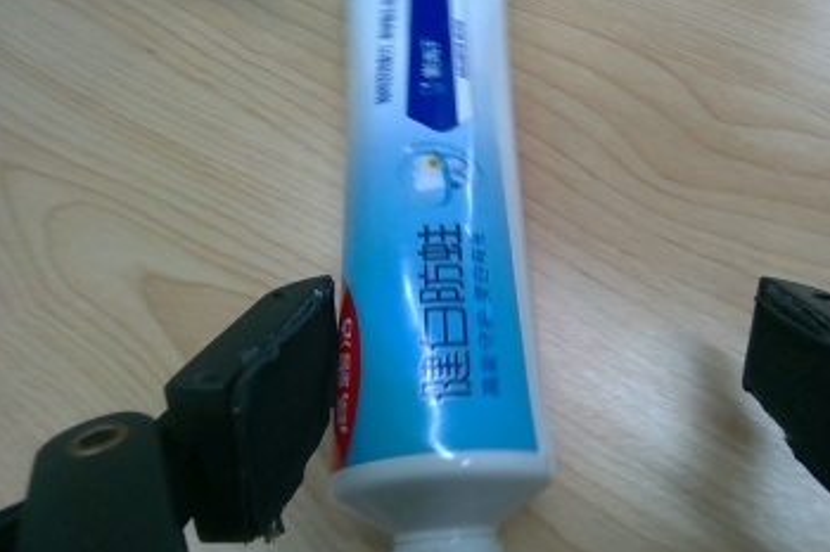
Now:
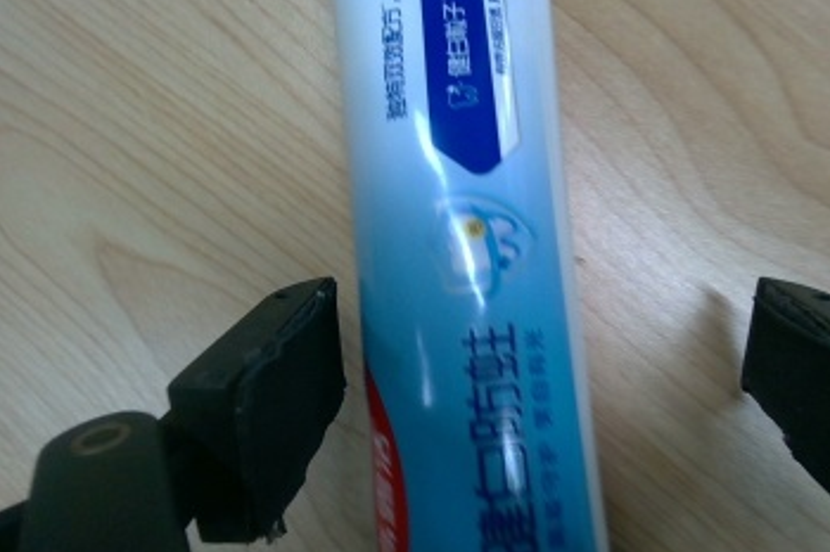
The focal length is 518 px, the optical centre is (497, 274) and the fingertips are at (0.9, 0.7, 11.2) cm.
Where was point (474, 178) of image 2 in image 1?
[436, 134]
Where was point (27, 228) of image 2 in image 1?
[84, 273]
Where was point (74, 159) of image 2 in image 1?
[130, 217]
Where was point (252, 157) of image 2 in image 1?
[274, 193]
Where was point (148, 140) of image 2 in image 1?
[190, 195]
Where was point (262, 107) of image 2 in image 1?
[283, 160]
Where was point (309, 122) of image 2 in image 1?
[321, 163]
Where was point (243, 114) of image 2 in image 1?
[267, 166]
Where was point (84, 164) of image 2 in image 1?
[137, 219]
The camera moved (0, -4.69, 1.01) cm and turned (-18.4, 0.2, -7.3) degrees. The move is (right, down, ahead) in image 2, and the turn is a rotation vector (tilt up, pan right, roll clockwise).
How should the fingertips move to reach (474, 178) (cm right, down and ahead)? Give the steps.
Match in image 1: (436, 134)
Lens distortion: small
Without the rotation = (436, 134) rotated by (18.4, -0.2, 7.3) degrees = (457, -77)
Disparity in y = -77 - 178 = -255 px
Pixels from centre = -77 - 274 = -351 px
Depth = (focal length × move down - pixels from centre × move ahead) / disparity = (518 × (-4.69) - (-351) × 1.01) / (-255) = (-2429.42 - (-354.51)) / (-255) = -2074.91 / (-255) = 8.1 cm
Right of the camera = (x - centre x) × depth / focal length = (474 - 497) × 8.1 / 518 = -0.4 cm
Down from the camera = (y - centre y) × depth / focal length = (178 - 274) × 8.1 / 518 = -1.5 cm
From the fingertips = (right, down, depth) - fingertips = (-0.4, -1.5, 8.1) - (0.9, 0.7, 11.2) = (-1.3, -2.2, -3.1) cm
Between the fingers? no
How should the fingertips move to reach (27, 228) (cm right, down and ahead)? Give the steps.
Match in image 1: (84, 273)
Lens distortion: small
Without the rotation = (84, 273) rotated by (18.4, -0.2, 7.3) degrees = (66, 42)
Disparity in y = 42 - 228 = -186 px
Pixels from centre = 42 - 274 = -232 px
Depth = (focal length × move down - pixels from centre × move ahead) / disparity = (518 × (-4.69) - (-232) × 1.01) / (-186) = (-2429.42 - (-234.32)) / (-186) = -2195.1 / (-186) = 11.8 cm
Right of the camera = (x - centre x) × depth / focal length = (27 - 497) × 11.8 / 518 = -10.7 cm
Down from the camera = (y - centre y) × depth / focal length = (228 - 274) × 11.8 / 518 = -1.0 cm
From the fingertips = (right, down, depth) - fingertips = (-10.7, -1.0, 11.8) - (0.9, 0.7, 11.2) = (-11.6, -1.7, 0.6) cm
Between the fingers? no
